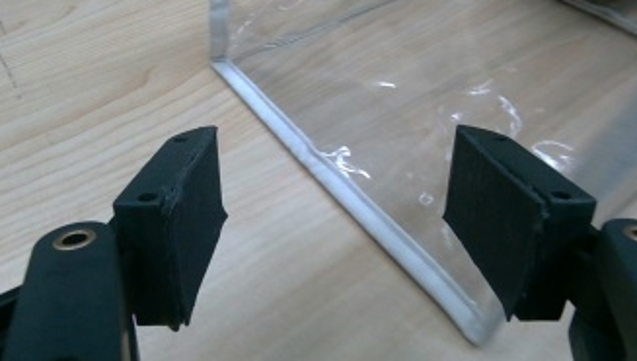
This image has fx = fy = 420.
Note to self: check how much farther the surface at (22, 121) is from the camera than the surface at (515, 356). 2.5 in
Note to self: check how much farther the surface at (388, 201) is from the camera than the surface at (168, 346). 1.6 in
Note to self: check how much farther the surface at (273, 53) is from the camera than the surface at (365, 262). 3.3 in
Straight-line distance, the surface at (273, 53) to the surface at (515, 356)? 8.0 in
Less than 6.8 in between the lens and the surface at (308, 129)? Return a boolean. false
